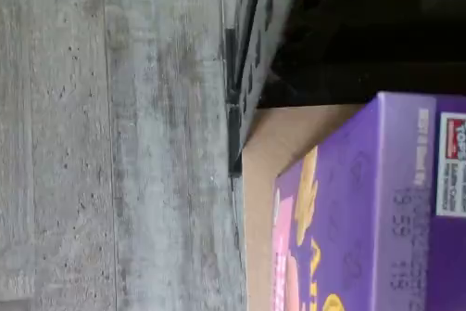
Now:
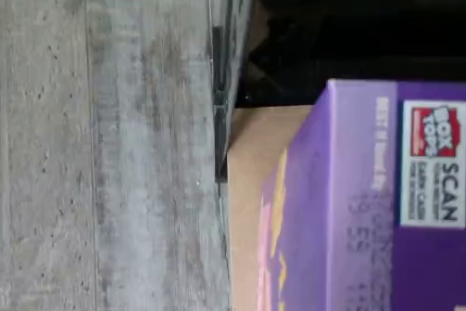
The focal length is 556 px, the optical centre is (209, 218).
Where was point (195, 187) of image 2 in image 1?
[209, 182]
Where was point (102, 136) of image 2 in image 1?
[120, 133]
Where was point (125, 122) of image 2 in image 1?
[142, 119]
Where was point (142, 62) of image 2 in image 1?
[158, 62]
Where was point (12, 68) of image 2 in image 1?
[35, 68]
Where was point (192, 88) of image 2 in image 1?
[206, 88]
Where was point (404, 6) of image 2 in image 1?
[410, 14]
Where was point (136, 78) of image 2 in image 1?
[153, 78]
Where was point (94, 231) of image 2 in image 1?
[114, 224]
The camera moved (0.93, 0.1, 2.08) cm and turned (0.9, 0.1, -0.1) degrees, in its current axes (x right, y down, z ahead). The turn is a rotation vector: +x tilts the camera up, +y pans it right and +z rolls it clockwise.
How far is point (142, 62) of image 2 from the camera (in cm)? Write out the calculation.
In image 1: (158, 62)
Lens distortion: small
Corrected for the turn = (158, 62) rotated by (-0.9, -0.1, 0.1) degrees = (158, 71)
Disparity in x = 158 - 142 = 16 px
Pixels from centre = 158 - 209 = -51 px
Depth = (focal length * move right - pixels from centre * move ahead) / disparity = (556 * 0.93 - (-51) * 2.08) / 16 = (517.08 - (-106.08)) / 16 = 623.16 / 16 = 38.9 cm
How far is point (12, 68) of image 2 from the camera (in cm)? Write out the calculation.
In image 1: (35, 68)
Lens distortion: small
Corrected for the turn = (35, 68) rotated by (-0.9, -0.1, 0.1) degrees = (35, 77)
Disparity in x = 35 - 12 = 23 px
Pixels from centre = 35 - 209 = -174 px
Depth = (focal length * move right - pixels from centre * move ahead) / disparity = (556 * 0.93 - (-174) * 2.08) / 23 = (517.08 - (-361.92)) / 23 = 879 / 23 = 38.2 cm
